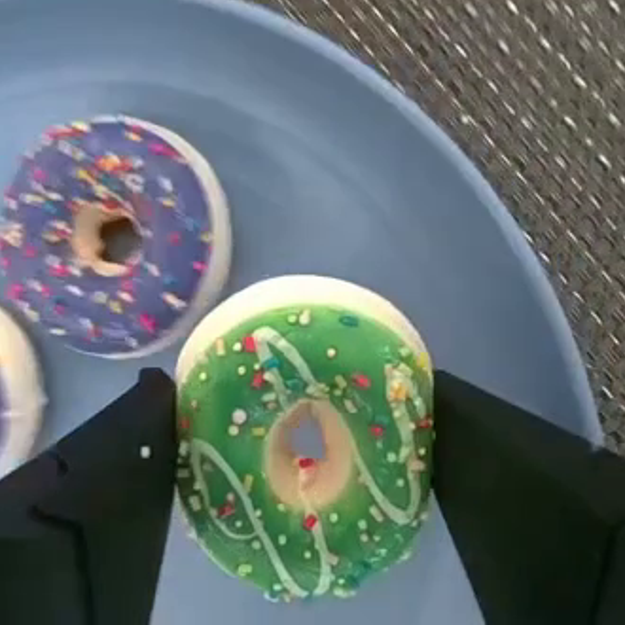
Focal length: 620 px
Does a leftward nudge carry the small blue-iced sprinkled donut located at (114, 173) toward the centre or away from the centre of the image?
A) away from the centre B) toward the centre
A
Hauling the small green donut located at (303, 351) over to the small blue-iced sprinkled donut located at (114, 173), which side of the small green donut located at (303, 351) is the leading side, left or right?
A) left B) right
A
